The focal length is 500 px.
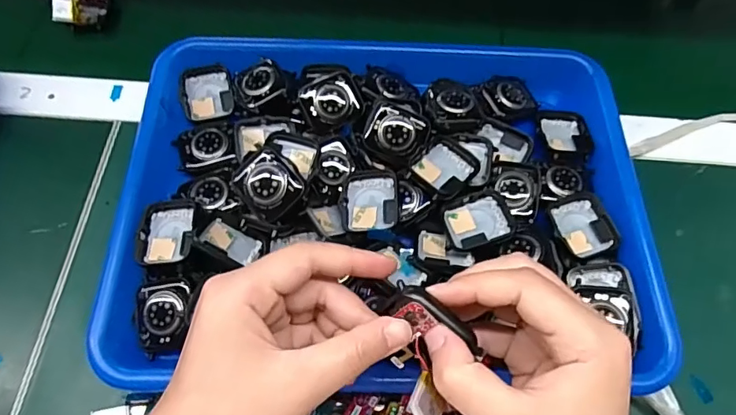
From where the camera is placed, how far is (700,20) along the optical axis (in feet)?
5.428

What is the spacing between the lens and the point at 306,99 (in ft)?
1.105

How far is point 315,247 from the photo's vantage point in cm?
21.9

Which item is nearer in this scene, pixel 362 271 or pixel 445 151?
pixel 362 271

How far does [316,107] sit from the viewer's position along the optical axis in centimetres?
33.8

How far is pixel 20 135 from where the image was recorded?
370 millimetres

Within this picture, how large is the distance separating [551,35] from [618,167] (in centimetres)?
174.1

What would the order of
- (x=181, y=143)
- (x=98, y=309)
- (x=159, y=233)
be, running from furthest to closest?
(x=181, y=143) → (x=159, y=233) → (x=98, y=309)

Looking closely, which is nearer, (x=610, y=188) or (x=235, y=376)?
(x=235, y=376)

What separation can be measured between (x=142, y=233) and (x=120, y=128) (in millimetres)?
120

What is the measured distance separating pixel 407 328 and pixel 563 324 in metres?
0.065

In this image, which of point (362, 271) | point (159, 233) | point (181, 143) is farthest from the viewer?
point (181, 143)

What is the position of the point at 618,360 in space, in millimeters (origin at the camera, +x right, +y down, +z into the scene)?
(100, 61, 198)

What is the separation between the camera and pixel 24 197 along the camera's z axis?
1.171 ft

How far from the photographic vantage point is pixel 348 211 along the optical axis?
0.317 metres

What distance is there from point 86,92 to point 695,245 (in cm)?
48.5

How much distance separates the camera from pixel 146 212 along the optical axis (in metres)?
0.304

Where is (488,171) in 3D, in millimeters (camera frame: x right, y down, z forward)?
(80, -24, 328)

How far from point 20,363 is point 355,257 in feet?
0.785

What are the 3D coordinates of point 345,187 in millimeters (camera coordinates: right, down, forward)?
(-15, -13, 321)

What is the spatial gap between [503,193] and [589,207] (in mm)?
58

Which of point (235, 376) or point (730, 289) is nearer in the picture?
point (235, 376)

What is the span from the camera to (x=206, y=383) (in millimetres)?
196
